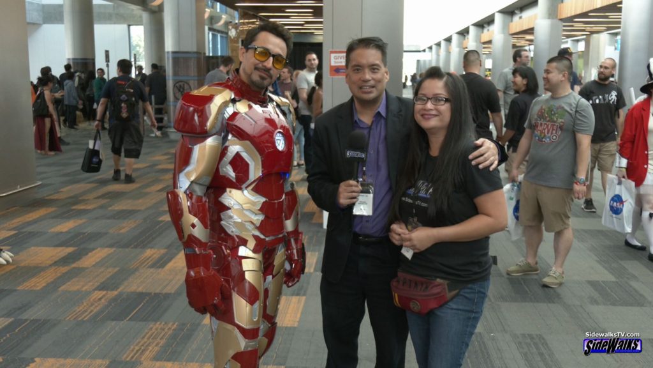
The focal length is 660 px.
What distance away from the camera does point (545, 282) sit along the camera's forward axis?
4867mm

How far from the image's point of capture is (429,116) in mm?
2260

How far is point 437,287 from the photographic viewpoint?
88.1 inches

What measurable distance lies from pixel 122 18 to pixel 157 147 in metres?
23.0

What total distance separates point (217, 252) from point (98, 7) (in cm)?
3556

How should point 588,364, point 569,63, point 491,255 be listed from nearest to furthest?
1. point 588,364
2. point 569,63
3. point 491,255

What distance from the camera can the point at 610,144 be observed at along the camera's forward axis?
7504mm

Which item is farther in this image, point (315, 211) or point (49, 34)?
point (49, 34)

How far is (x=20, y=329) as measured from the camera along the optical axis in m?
4.03

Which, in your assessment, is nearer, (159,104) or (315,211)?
(315,211)

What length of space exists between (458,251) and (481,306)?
0.22 m

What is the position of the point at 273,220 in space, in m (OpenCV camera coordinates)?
(-0.20, 0.14, 2.50)

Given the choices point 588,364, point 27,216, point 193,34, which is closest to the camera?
point 588,364

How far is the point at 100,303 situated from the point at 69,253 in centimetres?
148

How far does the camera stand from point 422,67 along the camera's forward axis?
61031 millimetres

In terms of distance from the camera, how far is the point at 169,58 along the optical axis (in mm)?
16562

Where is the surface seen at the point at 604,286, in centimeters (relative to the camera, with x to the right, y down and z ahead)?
(206, 76, 493)

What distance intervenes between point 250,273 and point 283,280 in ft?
1.02

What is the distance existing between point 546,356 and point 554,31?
772 inches

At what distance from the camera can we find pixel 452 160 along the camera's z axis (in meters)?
2.22

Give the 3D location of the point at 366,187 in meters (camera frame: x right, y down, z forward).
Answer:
(0.14, 0.01, 2.36)

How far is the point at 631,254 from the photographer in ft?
19.2

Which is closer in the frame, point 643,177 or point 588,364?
point 588,364
